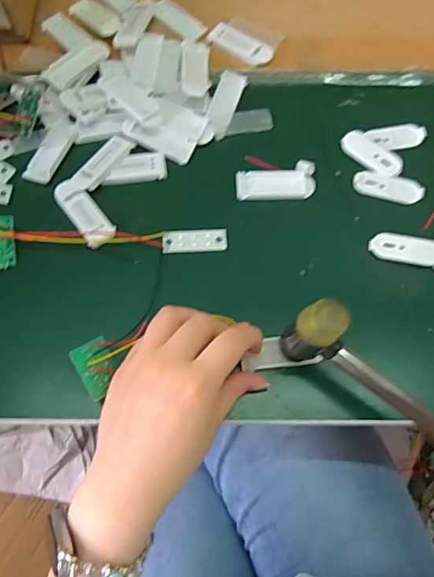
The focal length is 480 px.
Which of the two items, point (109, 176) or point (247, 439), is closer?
point (109, 176)

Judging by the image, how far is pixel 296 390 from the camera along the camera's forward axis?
320 millimetres

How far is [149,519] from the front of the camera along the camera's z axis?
0.26m

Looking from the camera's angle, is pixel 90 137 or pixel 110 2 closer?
pixel 90 137

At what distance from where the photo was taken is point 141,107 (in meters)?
0.37

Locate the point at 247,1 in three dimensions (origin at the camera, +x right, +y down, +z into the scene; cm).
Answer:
(2.5, -25.0, 43.3)

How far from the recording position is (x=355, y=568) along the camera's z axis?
393mm

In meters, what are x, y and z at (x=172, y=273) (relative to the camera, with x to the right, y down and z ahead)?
(-0.033, -0.010, 0.340)

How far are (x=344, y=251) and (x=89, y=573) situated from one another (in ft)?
0.87

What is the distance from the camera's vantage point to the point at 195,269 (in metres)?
0.34

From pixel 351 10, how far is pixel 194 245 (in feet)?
0.86

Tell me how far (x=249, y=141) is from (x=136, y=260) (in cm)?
13.4

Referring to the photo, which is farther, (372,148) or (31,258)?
(372,148)

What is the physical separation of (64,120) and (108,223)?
0.320 feet

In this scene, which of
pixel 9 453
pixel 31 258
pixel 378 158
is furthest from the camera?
pixel 9 453

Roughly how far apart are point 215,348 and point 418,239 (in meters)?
0.18

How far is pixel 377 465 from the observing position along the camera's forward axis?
43.4 centimetres

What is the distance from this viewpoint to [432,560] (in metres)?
0.43

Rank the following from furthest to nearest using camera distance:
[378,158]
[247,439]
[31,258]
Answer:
[247,439], [378,158], [31,258]

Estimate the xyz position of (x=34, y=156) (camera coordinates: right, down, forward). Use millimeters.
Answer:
(-141, -102, 365)

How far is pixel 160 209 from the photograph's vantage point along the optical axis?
360 millimetres

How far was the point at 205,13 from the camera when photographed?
0.42 m

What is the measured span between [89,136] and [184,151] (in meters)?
0.08
